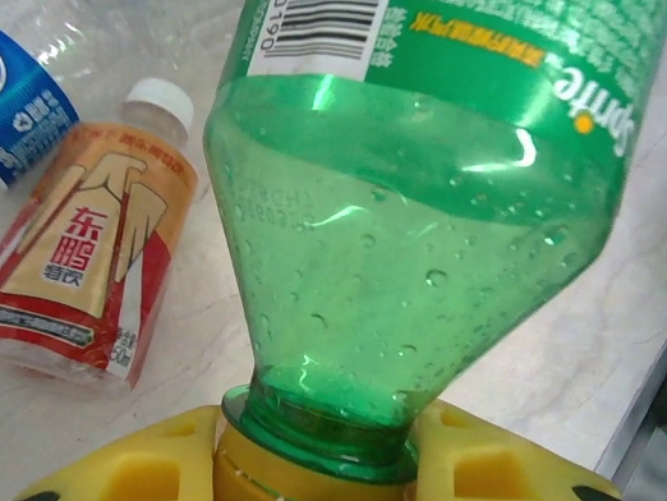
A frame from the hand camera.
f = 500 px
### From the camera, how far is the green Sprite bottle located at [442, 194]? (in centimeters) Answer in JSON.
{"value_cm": 5.9}

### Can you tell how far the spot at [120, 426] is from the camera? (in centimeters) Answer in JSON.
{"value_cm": 19.7}

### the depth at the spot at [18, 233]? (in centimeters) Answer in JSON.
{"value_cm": 16.3}

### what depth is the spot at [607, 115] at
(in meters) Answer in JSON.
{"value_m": 0.060}

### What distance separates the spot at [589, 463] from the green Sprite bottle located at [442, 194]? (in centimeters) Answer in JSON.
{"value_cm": 26.0}

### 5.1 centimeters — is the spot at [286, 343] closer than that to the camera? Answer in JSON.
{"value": false}

